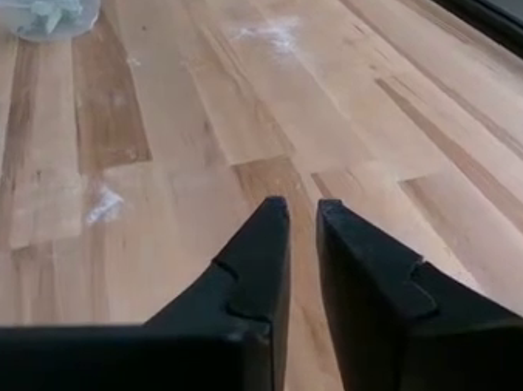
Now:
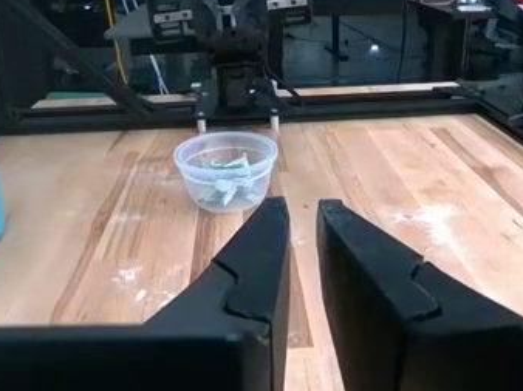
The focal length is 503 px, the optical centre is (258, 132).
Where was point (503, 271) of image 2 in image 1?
[344, 71]
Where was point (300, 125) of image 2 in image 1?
out of view
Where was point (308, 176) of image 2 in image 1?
out of view
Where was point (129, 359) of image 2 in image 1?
on the gripper
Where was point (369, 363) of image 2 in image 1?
on the gripper
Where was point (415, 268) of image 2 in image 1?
on the gripper
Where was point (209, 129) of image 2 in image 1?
out of view
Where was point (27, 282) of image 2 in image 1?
out of view
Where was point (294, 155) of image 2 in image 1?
out of view
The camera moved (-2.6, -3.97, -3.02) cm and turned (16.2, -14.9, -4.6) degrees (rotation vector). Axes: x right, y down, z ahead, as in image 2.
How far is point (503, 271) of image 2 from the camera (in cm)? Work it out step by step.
Same point in image 1: (344, 71)
Lens distortion: small
Corrected for the turn = (344, 71) rotated by (-16.2, 14.9, 4.6) degrees = (490, 229)
Disparity in y = 229 − 271 = -42 px
Pixels from centre = 229 − 132 = 97 px
Depth = (focal length × move down − pixels from centre × move ahead) / disparity = (503 × (-3.97) − 97 × (-3.02)) / (-42) = (-1996.91 − (-292.94)) / (-42) = -1703.97 / (-42) = 40.6 cm
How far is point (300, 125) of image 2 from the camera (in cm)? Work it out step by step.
Same point in image 1: out of view, so can't triangulate
Depth by eye ≈ 73.9 cm
